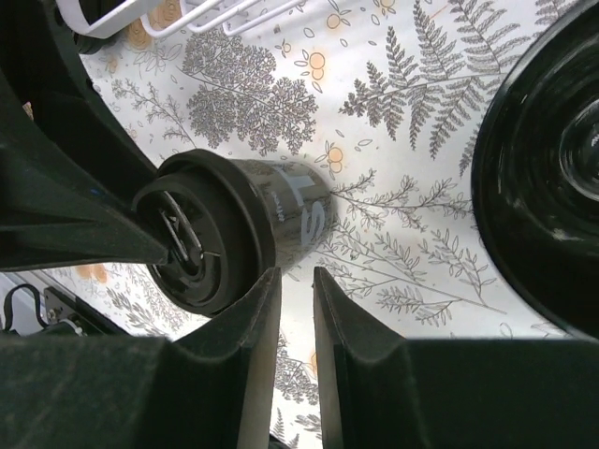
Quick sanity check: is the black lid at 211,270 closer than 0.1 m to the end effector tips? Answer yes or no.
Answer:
yes
